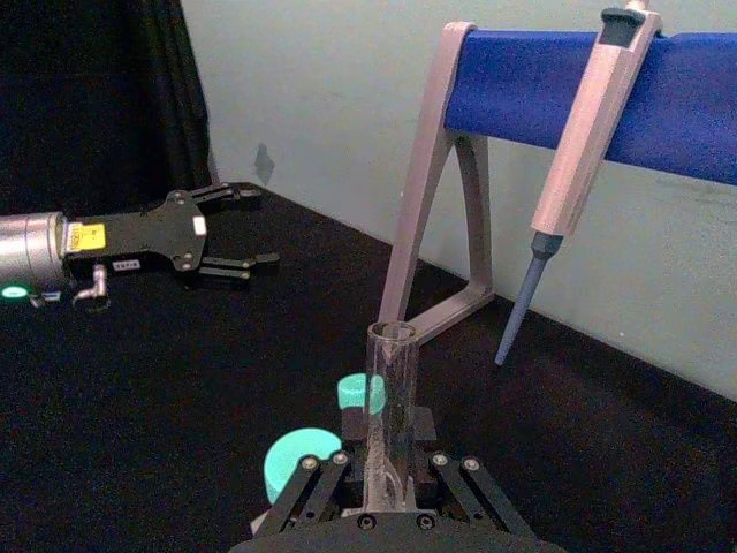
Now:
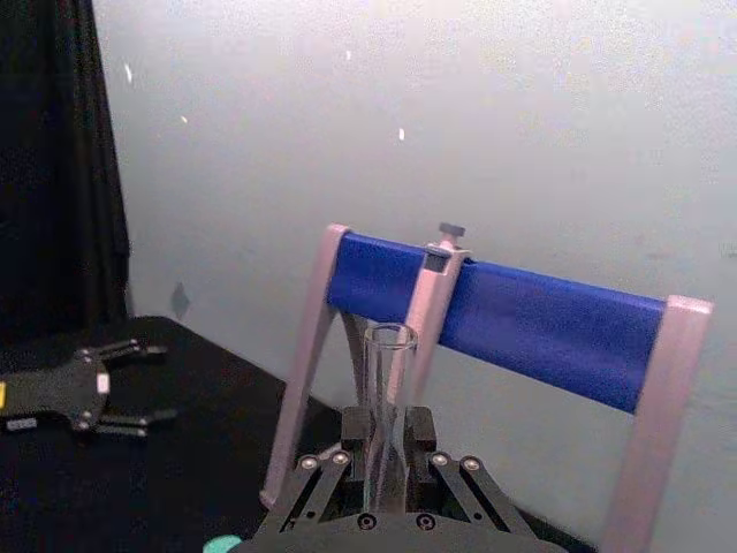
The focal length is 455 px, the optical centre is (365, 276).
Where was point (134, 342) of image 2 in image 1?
[226, 186]
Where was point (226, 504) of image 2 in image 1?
[336, 354]
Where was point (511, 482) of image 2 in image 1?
[655, 339]
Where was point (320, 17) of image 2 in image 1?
out of view
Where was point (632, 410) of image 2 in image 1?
out of view
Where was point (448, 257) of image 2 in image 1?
[640, 21]
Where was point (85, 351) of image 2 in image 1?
[178, 194]
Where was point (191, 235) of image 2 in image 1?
[270, 87]
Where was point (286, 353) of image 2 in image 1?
[382, 209]
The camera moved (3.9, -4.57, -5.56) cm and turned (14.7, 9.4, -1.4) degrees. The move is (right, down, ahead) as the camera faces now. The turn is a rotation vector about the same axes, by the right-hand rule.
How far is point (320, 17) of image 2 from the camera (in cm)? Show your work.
In image 1: out of view, so can't triangulate
Depth ≈ 52.0 cm
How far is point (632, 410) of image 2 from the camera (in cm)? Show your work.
In image 1: out of view, so can't triangulate
Depth ≈ 26.2 cm
